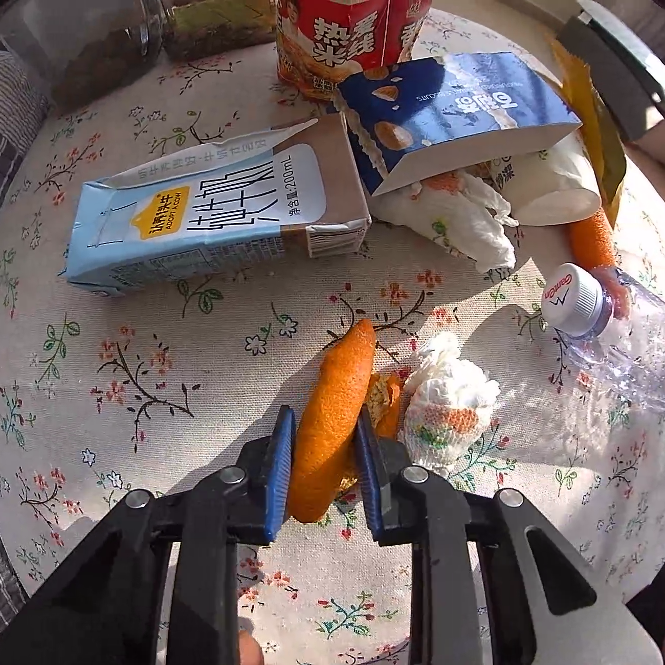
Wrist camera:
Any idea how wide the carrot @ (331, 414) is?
The carrot @ (331, 414) is roughly 1.8 centimeters across.
